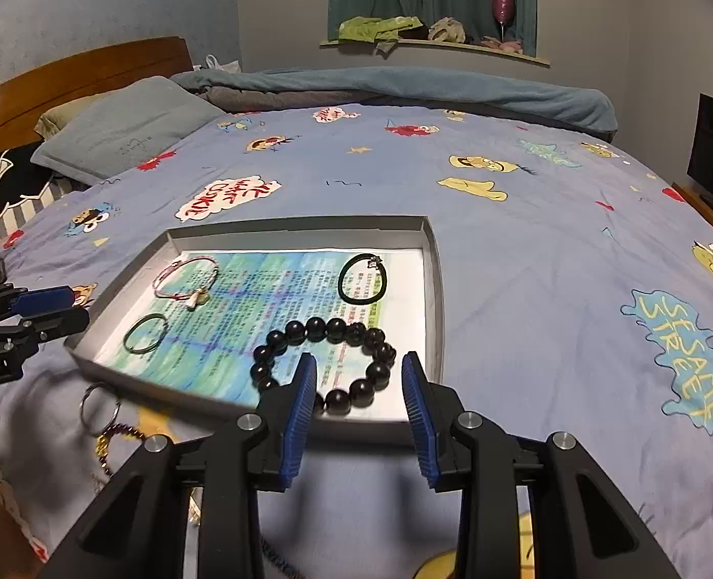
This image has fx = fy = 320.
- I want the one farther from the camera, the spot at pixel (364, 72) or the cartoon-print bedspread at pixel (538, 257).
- Given the spot at pixel (364, 72) and the cartoon-print bedspread at pixel (538, 257), the farther one from the lens is the spot at pixel (364, 72).
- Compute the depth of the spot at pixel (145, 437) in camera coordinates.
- The scene depth at the spot at pixel (145, 437) is 16.2 cm.
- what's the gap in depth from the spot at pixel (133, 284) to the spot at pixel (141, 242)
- The spot at pixel (141, 242) is farther from the camera than the spot at pixel (133, 284) by 8.9 cm.
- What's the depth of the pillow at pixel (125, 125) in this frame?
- The picture puts the pillow at pixel (125, 125) at a depth of 68.8 cm.
